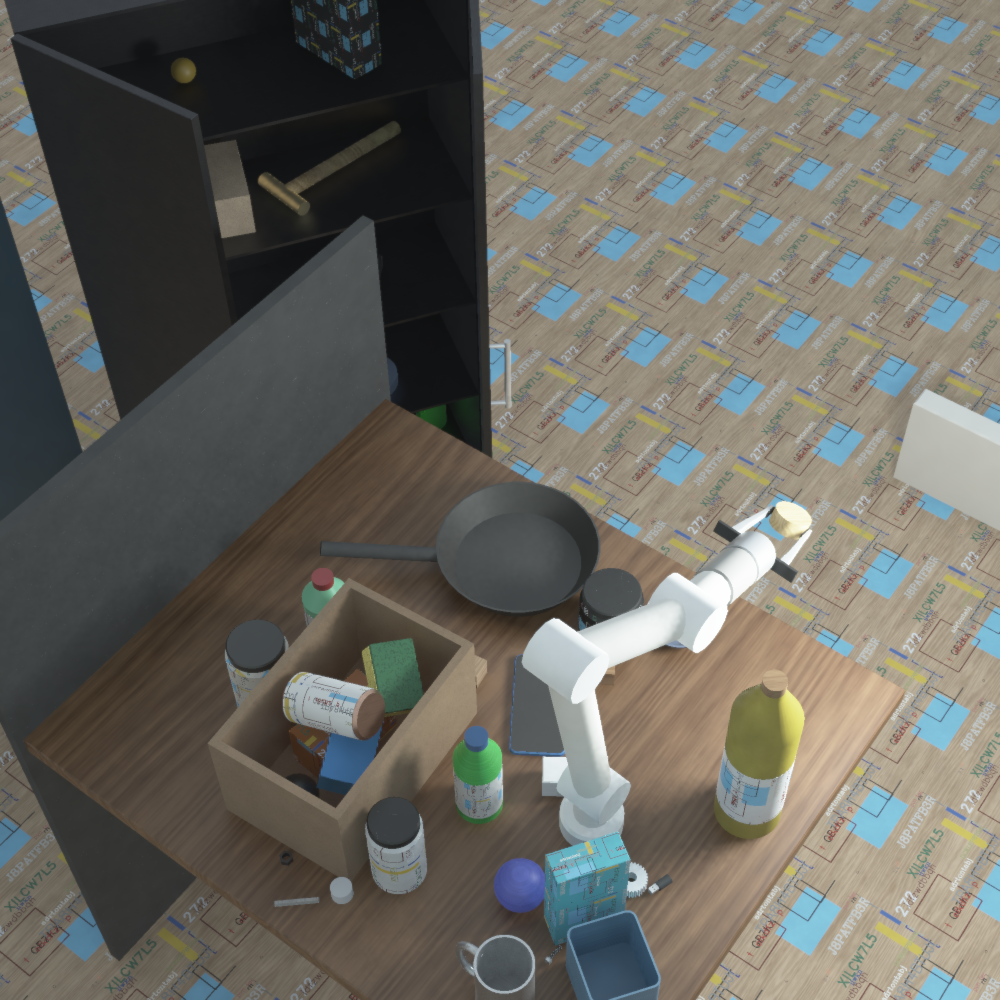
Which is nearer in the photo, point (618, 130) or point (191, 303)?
point (191, 303)

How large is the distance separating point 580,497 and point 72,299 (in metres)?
1.314

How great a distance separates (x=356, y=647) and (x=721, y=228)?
2.004 meters

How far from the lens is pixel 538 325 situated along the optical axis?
146.78 inches

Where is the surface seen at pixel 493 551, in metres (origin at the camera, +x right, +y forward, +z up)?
(-0.010, 2.415, -0.076)

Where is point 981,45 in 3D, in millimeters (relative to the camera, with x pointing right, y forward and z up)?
(1293, 4376, 1220)

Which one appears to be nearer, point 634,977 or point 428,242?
point 634,977

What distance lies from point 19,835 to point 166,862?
0.352m

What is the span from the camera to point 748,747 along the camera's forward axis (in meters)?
1.954

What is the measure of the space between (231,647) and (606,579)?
1.715ft

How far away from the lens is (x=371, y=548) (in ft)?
7.706

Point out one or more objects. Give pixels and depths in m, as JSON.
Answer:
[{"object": "cap", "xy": [341, 890], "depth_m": 2.060}, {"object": "box", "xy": [585, 883], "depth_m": 1.921}]

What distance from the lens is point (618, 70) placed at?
432.6 cm

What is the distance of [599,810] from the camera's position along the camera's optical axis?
6.632 feet

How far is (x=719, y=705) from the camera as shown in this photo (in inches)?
88.49

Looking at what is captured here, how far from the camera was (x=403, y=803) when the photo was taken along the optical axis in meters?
2.005

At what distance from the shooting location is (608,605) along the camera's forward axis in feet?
7.340

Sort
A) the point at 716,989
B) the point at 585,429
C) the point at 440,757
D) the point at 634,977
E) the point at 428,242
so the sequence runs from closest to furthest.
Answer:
the point at 634,977 → the point at 440,757 → the point at 716,989 → the point at 428,242 → the point at 585,429
